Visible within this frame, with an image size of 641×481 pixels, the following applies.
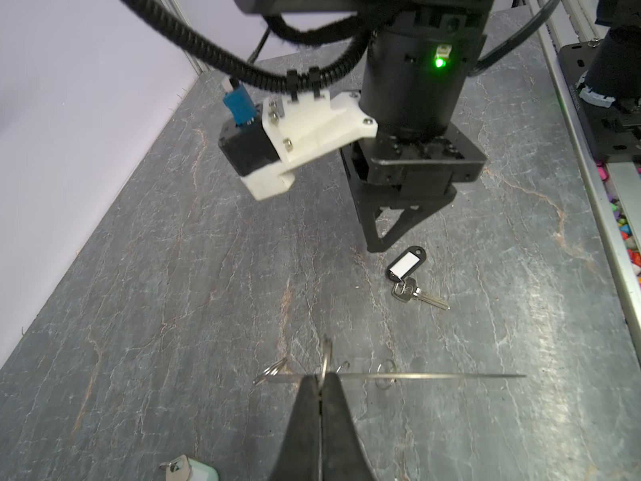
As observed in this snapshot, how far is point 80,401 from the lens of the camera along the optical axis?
31.5cm

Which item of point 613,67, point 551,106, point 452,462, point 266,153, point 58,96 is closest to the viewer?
point 266,153

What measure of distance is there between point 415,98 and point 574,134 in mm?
308

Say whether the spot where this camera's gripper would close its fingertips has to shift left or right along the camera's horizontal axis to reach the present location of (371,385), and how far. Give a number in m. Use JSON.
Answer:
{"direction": "right", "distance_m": 0.048}

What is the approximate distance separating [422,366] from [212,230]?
0.32 m

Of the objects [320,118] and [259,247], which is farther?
[259,247]

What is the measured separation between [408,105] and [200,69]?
76.7 centimetres

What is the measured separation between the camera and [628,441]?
0.618 ft

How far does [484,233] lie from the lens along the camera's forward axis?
0.933ft

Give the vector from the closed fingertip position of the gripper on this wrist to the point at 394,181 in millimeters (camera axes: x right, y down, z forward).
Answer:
(42, -79, 51)

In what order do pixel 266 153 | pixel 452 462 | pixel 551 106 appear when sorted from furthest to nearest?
pixel 551 106, pixel 452 462, pixel 266 153

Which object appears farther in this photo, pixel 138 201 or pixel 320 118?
pixel 138 201

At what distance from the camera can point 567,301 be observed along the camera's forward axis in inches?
9.30

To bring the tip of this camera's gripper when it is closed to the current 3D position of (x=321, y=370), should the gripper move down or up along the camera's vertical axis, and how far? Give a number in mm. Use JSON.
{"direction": "down", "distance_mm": 67}

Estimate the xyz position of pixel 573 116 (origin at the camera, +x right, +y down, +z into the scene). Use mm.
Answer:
(304, -140, 329)

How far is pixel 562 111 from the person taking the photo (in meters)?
0.34

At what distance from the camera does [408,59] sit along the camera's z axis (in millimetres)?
131

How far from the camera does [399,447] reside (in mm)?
218

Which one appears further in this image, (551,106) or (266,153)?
(551,106)

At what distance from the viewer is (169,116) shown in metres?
0.64

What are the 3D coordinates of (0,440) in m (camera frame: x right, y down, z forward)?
(-0.385, 0.224, 0.318)

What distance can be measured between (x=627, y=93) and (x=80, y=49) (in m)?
0.81

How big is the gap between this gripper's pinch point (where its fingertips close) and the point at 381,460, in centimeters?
17.4

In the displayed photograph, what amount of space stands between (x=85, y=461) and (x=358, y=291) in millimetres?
330

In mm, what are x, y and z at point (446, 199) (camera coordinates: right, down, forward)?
(81, -25, 177)

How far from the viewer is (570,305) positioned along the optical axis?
23.4 cm

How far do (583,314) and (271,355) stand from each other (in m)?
0.28
